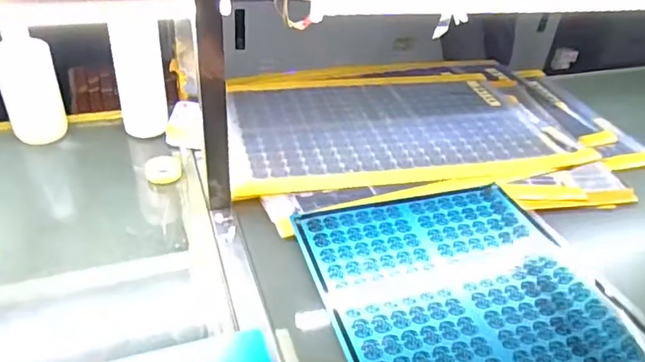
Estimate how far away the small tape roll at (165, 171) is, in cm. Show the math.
Edge pixels: (143, 170), (182, 170)
Actual size ≈ 5.4 cm
Size in pixels = 182 - 143 = 39 px
Focal length ≈ 540 px
Distance = focal length * actual size / size in pixels = 540 * 5.4 / 39 = 74.8 cm
